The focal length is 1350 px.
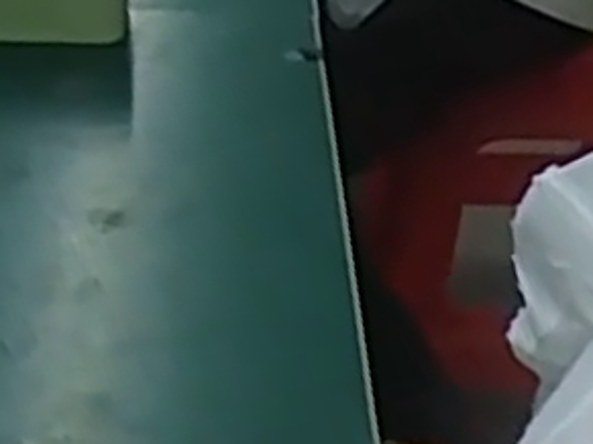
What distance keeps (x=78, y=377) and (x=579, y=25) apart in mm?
905

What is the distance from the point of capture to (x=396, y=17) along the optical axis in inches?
45.87

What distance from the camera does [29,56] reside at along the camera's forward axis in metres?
0.62

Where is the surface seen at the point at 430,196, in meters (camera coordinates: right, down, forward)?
(0.132, -0.025, 1.324)

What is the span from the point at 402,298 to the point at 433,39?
1.037ft

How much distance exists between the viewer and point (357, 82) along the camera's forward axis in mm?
1192

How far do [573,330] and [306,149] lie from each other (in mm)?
279

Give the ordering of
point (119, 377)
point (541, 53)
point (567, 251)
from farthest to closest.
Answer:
1. point (541, 53)
2. point (119, 377)
3. point (567, 251)

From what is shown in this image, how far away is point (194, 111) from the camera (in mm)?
588

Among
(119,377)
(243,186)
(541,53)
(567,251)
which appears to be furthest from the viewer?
(541,53)

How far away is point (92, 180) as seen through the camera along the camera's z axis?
0.52 m

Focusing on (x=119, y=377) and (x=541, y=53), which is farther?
(x=541, y=53)

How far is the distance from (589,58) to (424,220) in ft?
0.75

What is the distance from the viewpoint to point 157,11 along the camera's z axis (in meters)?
0.67

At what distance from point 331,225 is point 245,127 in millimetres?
89

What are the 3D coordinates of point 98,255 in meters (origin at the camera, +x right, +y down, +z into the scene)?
(-0.070, 0.012, 0.480)

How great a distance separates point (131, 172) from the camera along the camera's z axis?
53.0 centimetres

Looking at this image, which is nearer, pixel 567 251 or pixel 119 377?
pixel 567 251

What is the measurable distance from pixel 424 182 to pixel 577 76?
0.17 m

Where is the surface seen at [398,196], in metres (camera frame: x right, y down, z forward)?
(0.098, -0.024, 1.298)

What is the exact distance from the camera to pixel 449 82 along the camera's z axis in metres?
1.21

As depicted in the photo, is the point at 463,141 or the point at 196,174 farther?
the point at 463,141

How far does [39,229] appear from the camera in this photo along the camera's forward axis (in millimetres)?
492
